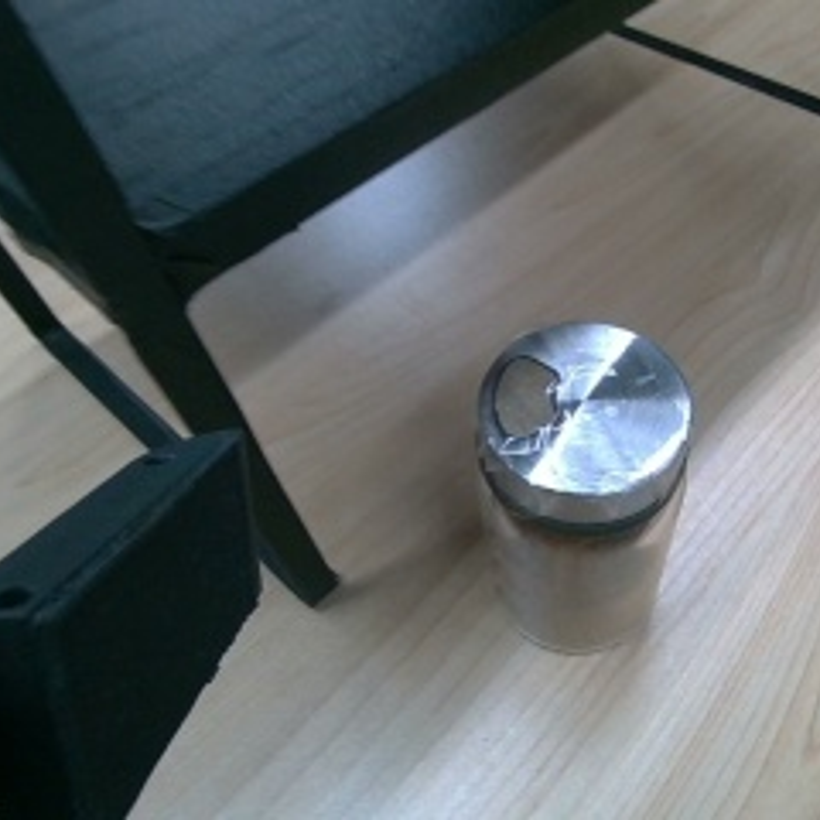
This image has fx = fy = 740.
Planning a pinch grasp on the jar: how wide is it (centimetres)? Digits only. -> 6.8
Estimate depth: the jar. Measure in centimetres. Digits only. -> 22.8
